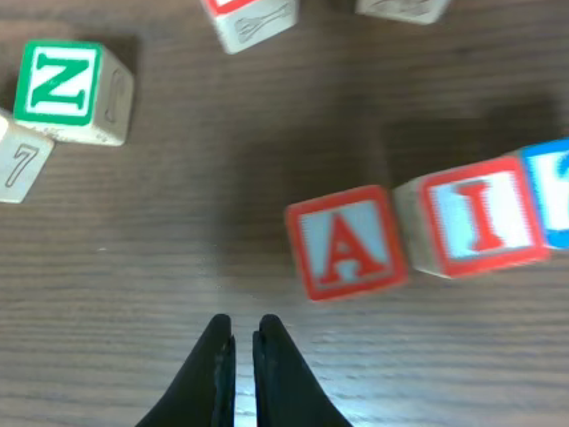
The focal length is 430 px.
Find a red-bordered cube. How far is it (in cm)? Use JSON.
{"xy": [467, 208], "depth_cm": 12.4}
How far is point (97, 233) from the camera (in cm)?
16.9
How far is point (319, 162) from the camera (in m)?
0.161
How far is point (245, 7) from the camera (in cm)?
14.0
